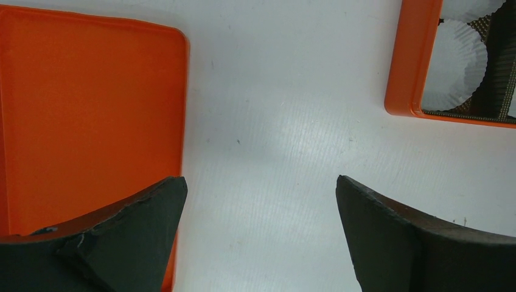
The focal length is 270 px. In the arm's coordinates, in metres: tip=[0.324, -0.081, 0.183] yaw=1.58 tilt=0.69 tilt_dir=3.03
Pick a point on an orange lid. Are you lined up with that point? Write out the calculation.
Orange lid: at (94, 69)
Spot straight below the gripper: (247, 138)
Error right in the picture ≈ -0.163 m
Error up in the picture ≈ 0.077 m
Picture right, in the arm's axes = (cos(yaw), sin(yaw)) = (cos(1.58), sin(1.58)) = (-0.009, 1.000)
Picture up, in the arm's axes = (-sin(yaw), cos(yaw)) = (-1.000, -0.009)
Move = error right * picture right + error up * picture up = -0.163 * (-0.009, 1.000) + 0.077 * (-1.000, -0.009) = (-0.076, -0.164) m
New position = tip + move = (0.324, -0.081) + (-0.076, -0.164) = (0.248, -0.245) m
Length of the move = sqrt((-0.076)^2 + (-0.164)^2) = 0.181 m
Lined up (within 0.02 m)? 0.181 >= 0.02, so no
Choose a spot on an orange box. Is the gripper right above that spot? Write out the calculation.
Orange box: at (420, 13)
Spot straight below the gripper: (247, 138)
Error right in the picture ≈ 0.171 m
Error up in the picture ≈ 0.129 m
Picture right, in the arm's axes = (cos(yaw), sin(yaw)) = (cos(1.58), sin(1.58)) = (-0.009, 1.000)
Picture up, in the arm's axes = (-sin(yaw), cos(yaw)) = (-1.000, -0.009)
Move = error right * picture right + error up * picture up = 0.171 * (-0.009, 1.000) + 0.129 * (-1.000, -0.009) = (-0.131, 0.170) m
New position = tip + move = (0.324, -0.081) + (-0.131, 0.170) = (0.193, 0.089) m
Length of the move = sqrt((-0.131)^2 + 0.170^2) = 0.215 m
Lined up (within 0.02 m)? 0.215 >= 0.02, so no
